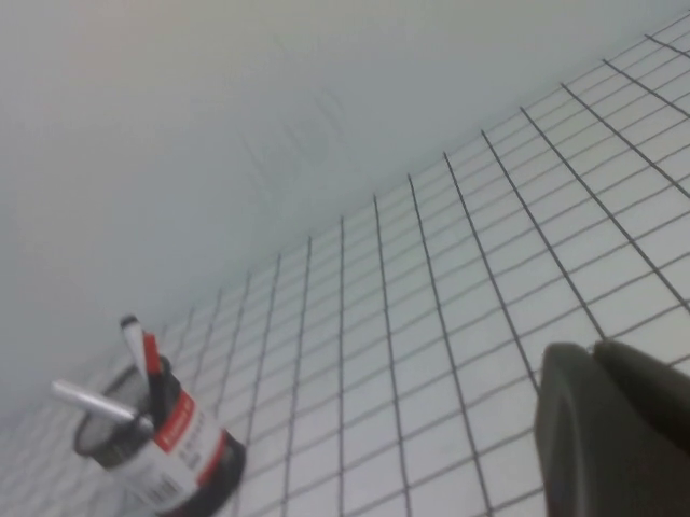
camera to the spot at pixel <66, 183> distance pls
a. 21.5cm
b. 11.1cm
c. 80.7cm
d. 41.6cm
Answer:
c
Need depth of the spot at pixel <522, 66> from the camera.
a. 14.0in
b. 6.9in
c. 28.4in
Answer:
c
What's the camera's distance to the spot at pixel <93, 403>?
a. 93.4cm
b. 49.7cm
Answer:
b
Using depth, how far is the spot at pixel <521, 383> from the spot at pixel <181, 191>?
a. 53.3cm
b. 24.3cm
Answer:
a
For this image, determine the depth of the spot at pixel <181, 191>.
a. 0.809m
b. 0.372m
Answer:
a
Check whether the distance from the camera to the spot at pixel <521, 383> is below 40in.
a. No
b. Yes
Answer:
b
